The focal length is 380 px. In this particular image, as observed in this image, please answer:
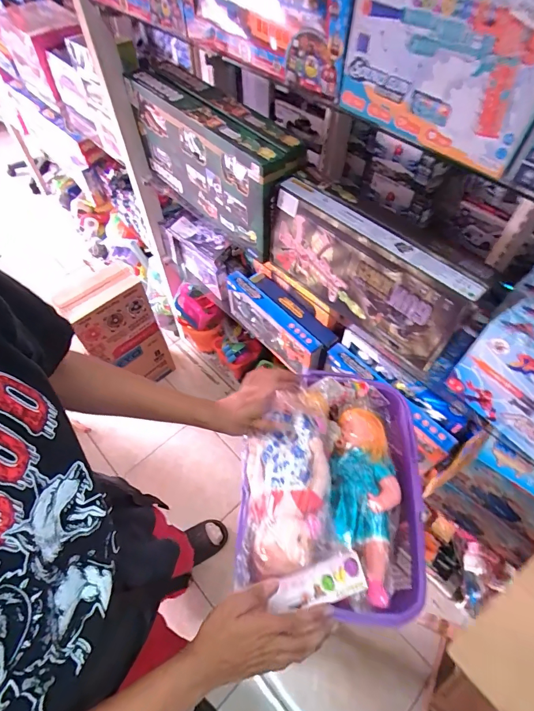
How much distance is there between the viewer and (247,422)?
0.648 m

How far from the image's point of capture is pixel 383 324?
2.470 feet

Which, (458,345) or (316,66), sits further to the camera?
(458,345)

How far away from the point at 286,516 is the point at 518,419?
1.395 ft

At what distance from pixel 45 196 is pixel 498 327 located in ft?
8.214

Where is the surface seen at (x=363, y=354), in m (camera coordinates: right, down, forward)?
(0.240, -0.002, 0.948)

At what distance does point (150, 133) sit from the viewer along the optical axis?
1.004m

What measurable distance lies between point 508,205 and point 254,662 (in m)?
0.919

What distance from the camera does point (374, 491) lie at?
2.070ft

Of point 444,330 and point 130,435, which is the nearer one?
point 444,330

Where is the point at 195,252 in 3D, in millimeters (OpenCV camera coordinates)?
(-229, -330, 1219)

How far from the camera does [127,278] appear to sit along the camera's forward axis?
4.326 ft

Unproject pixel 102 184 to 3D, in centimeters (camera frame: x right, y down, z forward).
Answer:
(-62.8, -65.2, 145.0)

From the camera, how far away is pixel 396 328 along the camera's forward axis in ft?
2.416

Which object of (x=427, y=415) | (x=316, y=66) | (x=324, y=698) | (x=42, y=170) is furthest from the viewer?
(x=42, y=170)

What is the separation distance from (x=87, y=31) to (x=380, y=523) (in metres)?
1.196

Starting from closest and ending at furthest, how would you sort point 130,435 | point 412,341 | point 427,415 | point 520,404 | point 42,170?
point 520,404 < point 412,341 < point 427,415 < point 130,435 < point 42,170

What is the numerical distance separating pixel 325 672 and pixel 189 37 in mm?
1641

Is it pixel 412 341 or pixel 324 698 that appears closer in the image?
pixel 412 341

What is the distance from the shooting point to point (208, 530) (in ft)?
4.404

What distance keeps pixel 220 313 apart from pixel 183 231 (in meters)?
0.370

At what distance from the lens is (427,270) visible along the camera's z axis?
64.1 centimetres

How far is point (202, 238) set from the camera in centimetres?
119.1
